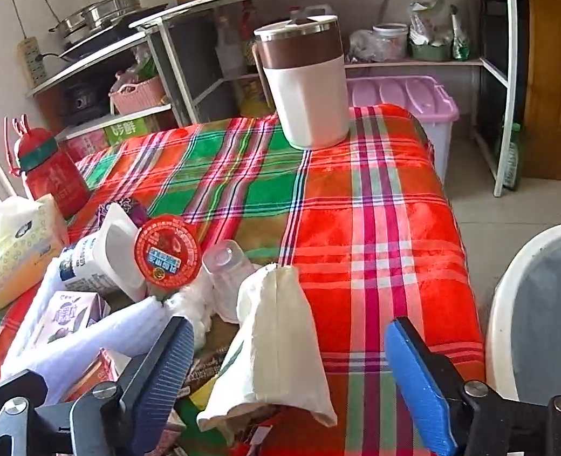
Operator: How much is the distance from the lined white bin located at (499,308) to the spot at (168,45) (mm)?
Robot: 1037 mm
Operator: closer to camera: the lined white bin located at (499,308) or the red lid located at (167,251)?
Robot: The lined white bin
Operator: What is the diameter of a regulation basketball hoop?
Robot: 18 inches (about 46 cm)
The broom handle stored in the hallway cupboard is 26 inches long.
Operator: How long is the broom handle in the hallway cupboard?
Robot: The broom handle is 26 inches long.
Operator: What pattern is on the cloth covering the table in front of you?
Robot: Plaid
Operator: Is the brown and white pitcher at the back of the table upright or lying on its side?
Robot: The pitcher is standing upright.
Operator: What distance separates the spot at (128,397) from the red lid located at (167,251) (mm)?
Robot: 138 mm
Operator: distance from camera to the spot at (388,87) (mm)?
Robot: 953 mm
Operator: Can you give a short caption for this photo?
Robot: A robot gripper reaches over a cluttered table covered with a bright red and green cloth.
